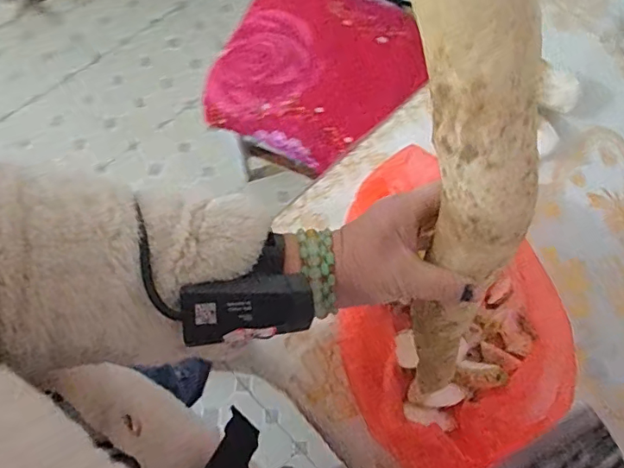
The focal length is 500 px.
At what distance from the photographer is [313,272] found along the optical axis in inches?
12.54

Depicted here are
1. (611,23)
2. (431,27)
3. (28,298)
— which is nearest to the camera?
(431,27)

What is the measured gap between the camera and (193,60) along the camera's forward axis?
1581mm

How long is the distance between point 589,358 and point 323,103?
26.57 inches

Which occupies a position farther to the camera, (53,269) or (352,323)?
(352,323)

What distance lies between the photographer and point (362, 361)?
1.652ft

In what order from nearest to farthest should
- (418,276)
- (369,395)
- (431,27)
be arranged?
1. (431,27)
2. (418,276)
3. (369,395)

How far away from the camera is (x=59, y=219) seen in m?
0.28

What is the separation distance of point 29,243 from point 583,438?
1.150 feet

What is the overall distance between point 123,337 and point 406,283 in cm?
16.5

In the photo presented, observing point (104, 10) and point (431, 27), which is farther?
point (104, 10)

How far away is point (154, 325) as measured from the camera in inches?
11.49

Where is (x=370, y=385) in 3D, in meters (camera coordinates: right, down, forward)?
(0.059, 0.149, 0.493)

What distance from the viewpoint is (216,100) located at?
1.02 m

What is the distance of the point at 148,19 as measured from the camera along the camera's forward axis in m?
1.62

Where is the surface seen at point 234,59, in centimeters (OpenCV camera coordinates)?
(-15.6, -35.9, 104.5)

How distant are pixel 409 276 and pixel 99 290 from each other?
0.569 ft

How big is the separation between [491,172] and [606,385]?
1.306 ft

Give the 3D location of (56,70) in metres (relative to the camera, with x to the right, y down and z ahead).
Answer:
(-0.762, -0.495, 1.600)

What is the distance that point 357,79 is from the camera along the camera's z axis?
999 mm

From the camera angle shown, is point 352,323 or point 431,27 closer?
point 431,27

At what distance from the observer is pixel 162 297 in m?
0.28

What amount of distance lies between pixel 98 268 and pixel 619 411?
0.53 metres
